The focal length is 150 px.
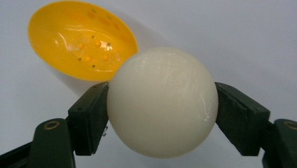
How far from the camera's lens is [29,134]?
0.616 feet

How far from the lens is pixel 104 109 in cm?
8.6

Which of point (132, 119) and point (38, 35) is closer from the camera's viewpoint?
point (132, 119)

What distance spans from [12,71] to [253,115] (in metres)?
0.28

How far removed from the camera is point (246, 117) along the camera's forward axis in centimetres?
6.6

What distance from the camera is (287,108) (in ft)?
0.53

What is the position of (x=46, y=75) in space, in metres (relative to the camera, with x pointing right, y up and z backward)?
(-0.140, 0.011, -0.207)

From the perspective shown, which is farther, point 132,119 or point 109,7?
point 109,7

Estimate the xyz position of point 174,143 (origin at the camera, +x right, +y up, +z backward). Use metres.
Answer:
(0.014, -0.032, -0.081)

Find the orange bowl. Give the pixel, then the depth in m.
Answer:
(81,38), 0.178 m

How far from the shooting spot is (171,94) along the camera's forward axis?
0.263 ft

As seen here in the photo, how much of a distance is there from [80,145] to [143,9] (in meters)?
0.20

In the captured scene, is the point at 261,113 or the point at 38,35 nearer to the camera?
the point at 261,113

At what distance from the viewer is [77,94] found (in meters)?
0.19

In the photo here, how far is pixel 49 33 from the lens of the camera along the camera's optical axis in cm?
17.4

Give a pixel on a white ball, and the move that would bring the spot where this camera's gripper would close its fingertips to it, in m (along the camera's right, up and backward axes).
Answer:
[162,102], offset (-0.001, -0.003, 0.032)

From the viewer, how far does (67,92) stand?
197 mm

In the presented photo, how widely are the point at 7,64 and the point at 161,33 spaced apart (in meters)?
0.23
